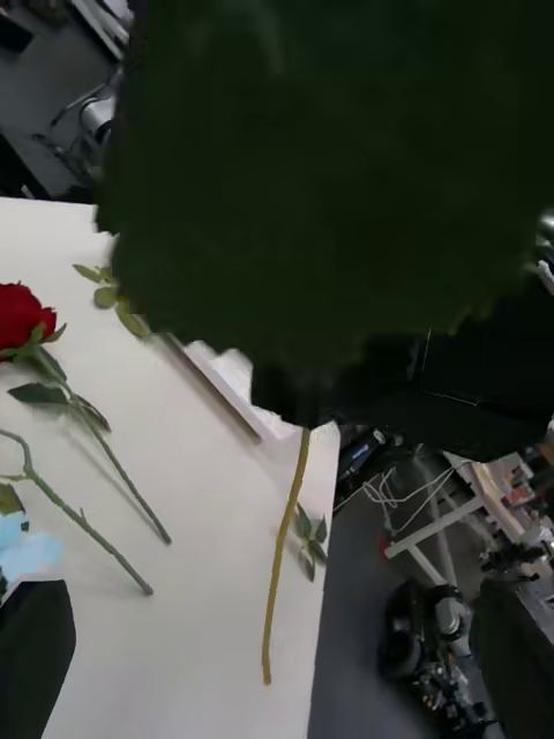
Depth of the spot at pixel column 372, row 589 from the viewer?
Answer:
2.47 metres
Can you tell if the spot at pixel column 102, row 46 is closer to the camera than the spot at pixel column 294, row 576?
Answer:
No
is the spot at pixel column 440, row 672 more distant from the lens than the spot at pixel column 29, row 688
Answer:
Yes
Range to the spot at pixel column 421, row 676?
Answer:
2.05 metres
